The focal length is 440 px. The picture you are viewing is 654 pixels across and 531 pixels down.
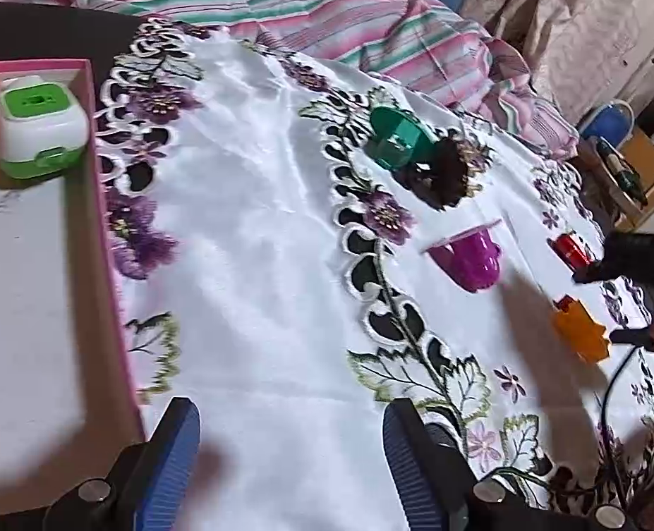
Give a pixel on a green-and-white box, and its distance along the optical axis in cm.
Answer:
[38, 135], 16.6 cm

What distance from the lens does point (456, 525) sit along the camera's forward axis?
0.227 feet

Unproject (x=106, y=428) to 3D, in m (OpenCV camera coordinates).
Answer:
(-0.080, 0.059, 0.136)

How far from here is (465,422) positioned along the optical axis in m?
0.220

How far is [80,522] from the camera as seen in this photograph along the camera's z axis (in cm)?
5.9

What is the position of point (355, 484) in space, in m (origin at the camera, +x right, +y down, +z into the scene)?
(0.014, 0.094, 0.171)

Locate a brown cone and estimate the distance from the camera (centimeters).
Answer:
(447, 169), 36.3 centimeters

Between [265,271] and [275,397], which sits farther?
[265,271]

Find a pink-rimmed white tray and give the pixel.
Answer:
(90,131)

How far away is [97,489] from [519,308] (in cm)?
33.8

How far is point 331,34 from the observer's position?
655mm

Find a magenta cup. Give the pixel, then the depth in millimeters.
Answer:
(473, 256), 310 millimeters

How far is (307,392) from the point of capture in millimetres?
191

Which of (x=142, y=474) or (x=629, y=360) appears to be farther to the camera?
(x=629, y=360)

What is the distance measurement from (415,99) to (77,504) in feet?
1.900

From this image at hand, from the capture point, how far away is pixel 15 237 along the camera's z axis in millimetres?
165

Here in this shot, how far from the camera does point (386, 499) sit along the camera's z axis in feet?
0.565

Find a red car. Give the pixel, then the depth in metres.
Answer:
(572, 250), 0.486 metres

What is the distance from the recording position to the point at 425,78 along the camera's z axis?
68.8 cm

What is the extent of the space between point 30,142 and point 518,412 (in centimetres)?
31.2

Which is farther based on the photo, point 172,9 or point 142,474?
point 172,9

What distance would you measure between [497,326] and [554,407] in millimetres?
76
